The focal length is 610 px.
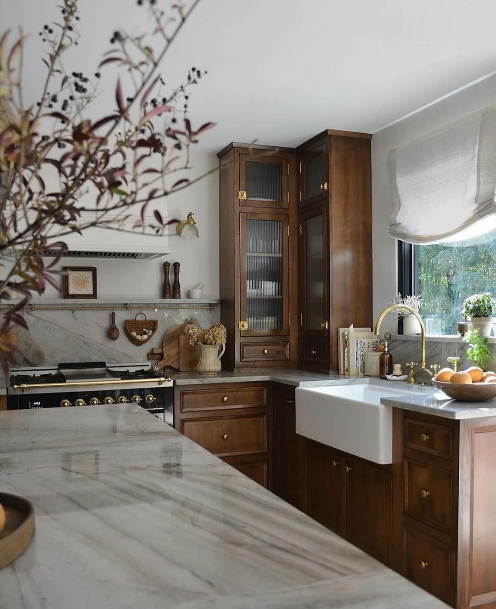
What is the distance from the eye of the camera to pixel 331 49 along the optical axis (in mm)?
2906

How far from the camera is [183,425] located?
13.1 ft

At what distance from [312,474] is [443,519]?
45.8 inches

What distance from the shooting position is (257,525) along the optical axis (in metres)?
1.07

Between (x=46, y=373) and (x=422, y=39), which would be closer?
(x=422, y=39)

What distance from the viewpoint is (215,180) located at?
191 inches

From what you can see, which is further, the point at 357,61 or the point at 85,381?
the point at 85,381

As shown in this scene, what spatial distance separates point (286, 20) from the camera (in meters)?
2.61

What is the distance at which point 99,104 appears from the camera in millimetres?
3707

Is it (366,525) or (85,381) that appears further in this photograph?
(85,381)

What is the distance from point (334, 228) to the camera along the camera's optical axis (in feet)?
13.7

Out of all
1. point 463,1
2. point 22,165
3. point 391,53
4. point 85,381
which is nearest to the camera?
point 22,165

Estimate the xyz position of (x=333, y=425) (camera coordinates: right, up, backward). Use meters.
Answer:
(0.45, -0.64, -3.24)

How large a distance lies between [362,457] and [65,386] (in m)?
1.83

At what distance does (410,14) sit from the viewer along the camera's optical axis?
2.56m

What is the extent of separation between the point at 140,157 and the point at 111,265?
3.97 m

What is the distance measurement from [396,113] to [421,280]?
3.49ft

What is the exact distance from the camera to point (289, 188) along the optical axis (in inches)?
181

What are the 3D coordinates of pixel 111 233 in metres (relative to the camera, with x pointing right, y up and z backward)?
(-0.91, 0.48, -4.10)

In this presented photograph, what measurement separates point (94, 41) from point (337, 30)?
3.61ft

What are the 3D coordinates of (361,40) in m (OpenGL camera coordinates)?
(0.52, 1.21, -2.81)

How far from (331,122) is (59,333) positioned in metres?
2.39

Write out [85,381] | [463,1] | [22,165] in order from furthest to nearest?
[85,381], [463,1], [22,165]
